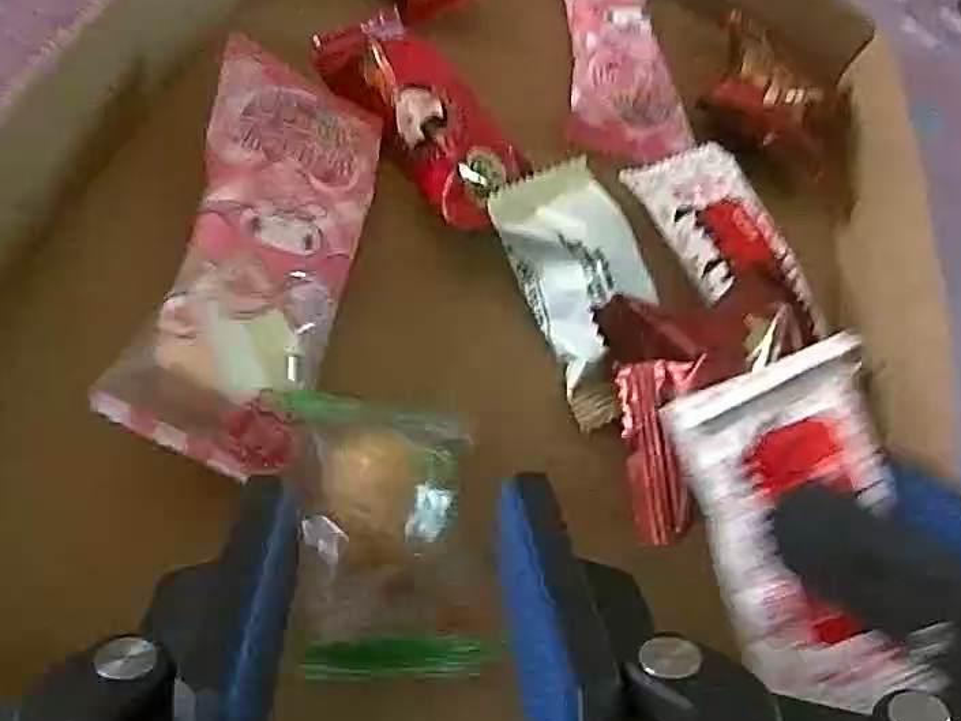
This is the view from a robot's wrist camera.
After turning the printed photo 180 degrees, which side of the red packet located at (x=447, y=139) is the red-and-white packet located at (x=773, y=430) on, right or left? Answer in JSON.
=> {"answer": "left"}
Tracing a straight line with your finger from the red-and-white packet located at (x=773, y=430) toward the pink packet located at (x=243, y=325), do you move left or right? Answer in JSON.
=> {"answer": "left"}
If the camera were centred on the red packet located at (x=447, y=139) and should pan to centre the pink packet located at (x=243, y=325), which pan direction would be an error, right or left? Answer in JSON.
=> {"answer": "right"}
